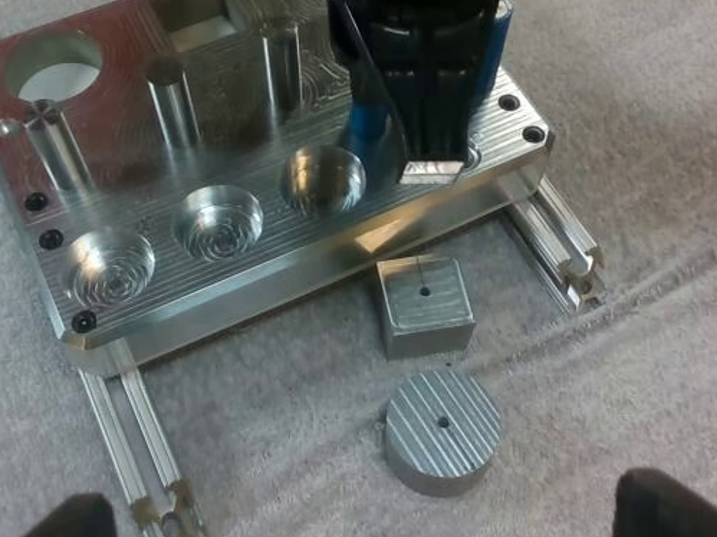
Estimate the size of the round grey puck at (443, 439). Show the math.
Physical size ≈ 5.2 cm
Edges: (443, 374), (443, 496)
Apparent size = 496 − 374 = 122 px
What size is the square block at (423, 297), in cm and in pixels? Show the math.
Physical size ≈ 4.7 cm
Edges: (418, 257), (432, 354)
Apparent size = √((432 − 418)² + (354 − 257)²) = 98 px
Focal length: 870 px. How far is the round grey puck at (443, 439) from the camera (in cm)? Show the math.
Depth = focal length × physical size ÷ apparent size = 870 × 5.2 ÷ 122 = 37.1 cm
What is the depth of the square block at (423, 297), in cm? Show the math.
Depth = focal length × physical size ÷ apparent size = 870 × 4.7 ÷ 98 = 41.7 cm
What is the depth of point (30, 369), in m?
0.421
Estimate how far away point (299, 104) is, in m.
0.427
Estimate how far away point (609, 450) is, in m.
0.400
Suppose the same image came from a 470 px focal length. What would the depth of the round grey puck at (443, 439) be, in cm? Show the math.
Depth = focal length × physical size ÷ apparent size = 470 × 5.2 ÷ 122 = 20.0 cm
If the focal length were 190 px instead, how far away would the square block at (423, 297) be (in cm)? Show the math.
Depth = focal length × physical size ÷ apparent size = 190 × 4.7 ÷ 98 = 9.1 cm
